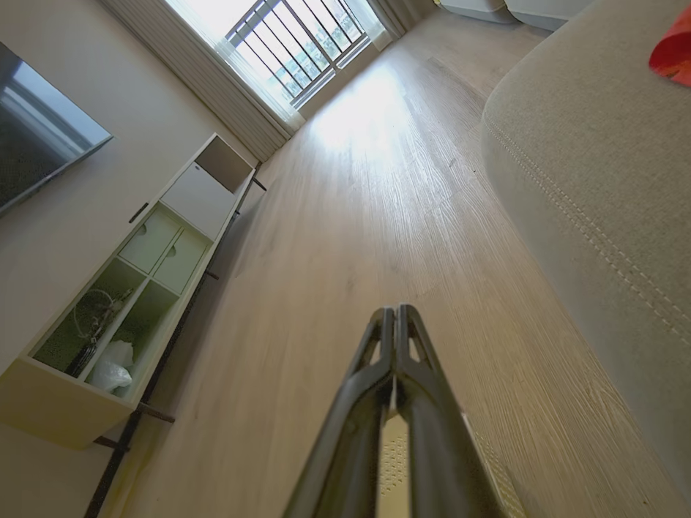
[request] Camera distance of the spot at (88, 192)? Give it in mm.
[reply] About 2014 millimeters
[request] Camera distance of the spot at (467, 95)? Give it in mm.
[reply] About 1314 millimeters
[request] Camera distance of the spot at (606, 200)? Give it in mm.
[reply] About 212 millimeters
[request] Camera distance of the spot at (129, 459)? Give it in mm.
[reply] About 1428 millimeters
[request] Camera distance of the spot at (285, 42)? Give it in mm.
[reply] About 3300 millimeters
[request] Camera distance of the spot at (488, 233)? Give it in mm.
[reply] About 776 millimeters
